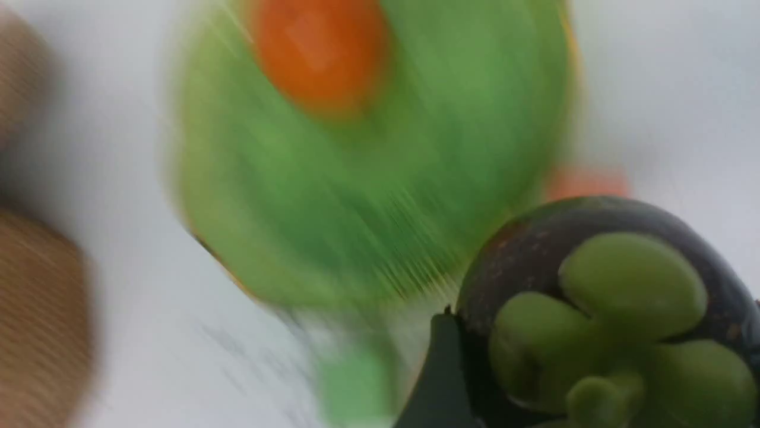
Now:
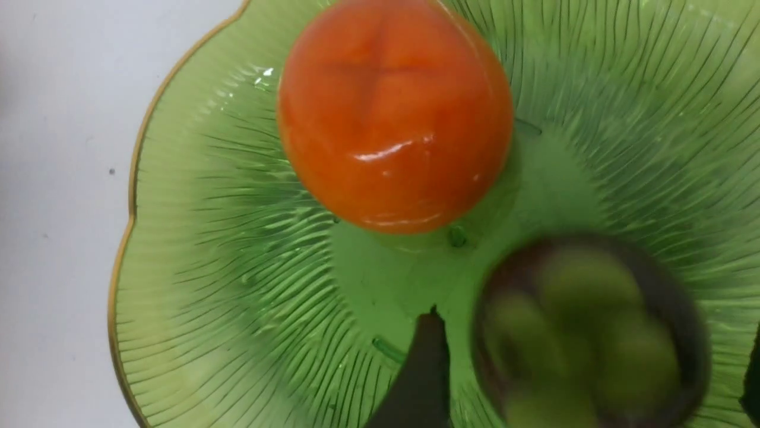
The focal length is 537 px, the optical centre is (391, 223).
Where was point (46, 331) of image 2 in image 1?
[128, 231]
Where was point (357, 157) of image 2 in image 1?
[309, 69]
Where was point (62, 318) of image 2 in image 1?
[138, 221]
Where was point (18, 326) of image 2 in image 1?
[108, 232]
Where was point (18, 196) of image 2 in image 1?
[102, 153]
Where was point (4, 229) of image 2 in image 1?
[93, 175]
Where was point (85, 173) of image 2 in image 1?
[148, 131]
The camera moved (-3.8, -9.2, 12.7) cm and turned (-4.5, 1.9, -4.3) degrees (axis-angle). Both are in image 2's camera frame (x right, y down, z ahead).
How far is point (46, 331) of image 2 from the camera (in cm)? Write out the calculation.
In image 1: (128, 231)
Lens distortion: small
Corrected for the turn = (128, 231) rotated by (4.5, -1.9, 4.3) degrees = (106, 168)
Shift in y = 168 − 331 = -163 px
Pixels from centre = 168 − 223 = -55 px
Depth = (focal length × move down − pixels from centre × move ahead) ÷ shift = (537 × (-9.2) − (-55) × 12.7) ÷ (-163) = (-4940.4 − (-698.5)) ÷ (-163) = -4241.9 ÷ (-163) = 26.0 cm
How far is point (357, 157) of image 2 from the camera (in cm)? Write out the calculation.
In image 1: (309, 69)
Lens distortion: small
Corrected for the turn = (309, 69) rotated by (4.5, -1.9, 4.3) degrees = (302, 15)
Shift in y = 15 − 157 = -142 px
Pixels from centre = 15 − 223 = -208 px
Depth = (focal length × move down − pixels from centre × move ahead) ÷ shift = (537 × (-9.2) − (-208) × 12.7) ÷ (-142) = (-4940.4 − (-2641.6)) ÷ (-142) = -2298.8 ÷ (-142) = 16.2 cm
